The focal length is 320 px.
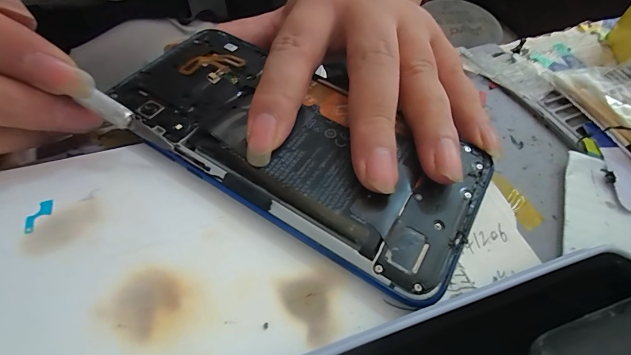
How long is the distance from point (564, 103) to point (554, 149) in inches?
1.49

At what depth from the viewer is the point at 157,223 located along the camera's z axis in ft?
0.387

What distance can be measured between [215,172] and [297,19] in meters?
0.077

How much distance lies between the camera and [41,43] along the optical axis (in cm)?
11.0

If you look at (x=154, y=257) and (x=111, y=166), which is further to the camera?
(x=111, y=166)

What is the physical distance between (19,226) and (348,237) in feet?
0.376

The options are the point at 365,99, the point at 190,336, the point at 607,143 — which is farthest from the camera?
the point at 607,143

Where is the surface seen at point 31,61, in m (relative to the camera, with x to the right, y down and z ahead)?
(-0.096, -0.039, 0.109)

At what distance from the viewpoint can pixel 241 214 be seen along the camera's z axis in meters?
0.121

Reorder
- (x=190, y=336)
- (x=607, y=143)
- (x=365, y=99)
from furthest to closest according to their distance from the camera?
(x=607, y=143)
(x=365, y=99)
(x=190, y=336)

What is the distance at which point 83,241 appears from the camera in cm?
11.3

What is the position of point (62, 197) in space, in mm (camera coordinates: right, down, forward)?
(-95, 8, 122)

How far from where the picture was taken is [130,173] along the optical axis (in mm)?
129

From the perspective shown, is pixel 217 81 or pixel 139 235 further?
pixel 217 81

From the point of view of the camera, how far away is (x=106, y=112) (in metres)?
0.123

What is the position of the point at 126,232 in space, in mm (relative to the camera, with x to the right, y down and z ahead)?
(-67, 19, 115)

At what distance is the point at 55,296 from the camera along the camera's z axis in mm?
102

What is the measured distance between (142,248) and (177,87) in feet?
0.247

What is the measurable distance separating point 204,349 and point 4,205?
0.299 feet

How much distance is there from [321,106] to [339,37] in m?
0.039

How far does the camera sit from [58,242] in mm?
112

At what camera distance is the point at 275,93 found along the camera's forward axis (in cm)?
12.9
